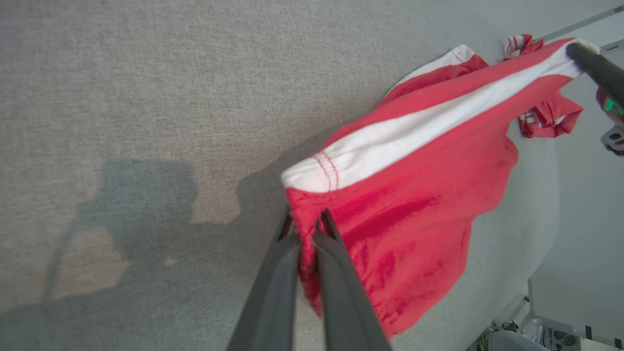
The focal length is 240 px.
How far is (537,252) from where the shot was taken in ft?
1.49

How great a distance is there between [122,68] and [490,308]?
497mm

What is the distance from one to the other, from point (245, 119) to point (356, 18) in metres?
0.16

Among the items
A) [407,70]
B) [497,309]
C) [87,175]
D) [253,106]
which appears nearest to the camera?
[87,175]

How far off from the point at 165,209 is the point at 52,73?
0.295 feet

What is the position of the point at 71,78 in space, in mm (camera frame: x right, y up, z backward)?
(-124, 48, -119)

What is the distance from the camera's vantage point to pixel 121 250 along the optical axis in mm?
122

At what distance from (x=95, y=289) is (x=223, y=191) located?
0.08 m

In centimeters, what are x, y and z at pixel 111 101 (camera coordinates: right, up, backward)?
(-10.8, 3.8, -12.6)

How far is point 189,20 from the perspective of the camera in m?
0.15

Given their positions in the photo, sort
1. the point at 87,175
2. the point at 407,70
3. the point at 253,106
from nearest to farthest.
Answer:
the point at 87,175 < the point at 253,106 < the point at 407,70

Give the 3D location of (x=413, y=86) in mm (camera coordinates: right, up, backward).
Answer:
(105, 86, -244)

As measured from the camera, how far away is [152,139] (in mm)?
134

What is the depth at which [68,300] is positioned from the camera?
4.33 inches

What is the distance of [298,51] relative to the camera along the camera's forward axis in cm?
18.8

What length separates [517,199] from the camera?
392mm

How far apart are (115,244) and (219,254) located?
5.3cm

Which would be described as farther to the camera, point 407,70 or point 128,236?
point 407,70

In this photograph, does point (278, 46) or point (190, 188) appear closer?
point (190, 188)

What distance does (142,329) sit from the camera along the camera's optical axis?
12.4 cm

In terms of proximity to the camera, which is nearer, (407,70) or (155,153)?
(155,153)

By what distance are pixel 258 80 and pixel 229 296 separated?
0.14 meters

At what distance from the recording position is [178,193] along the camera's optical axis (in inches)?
5.40
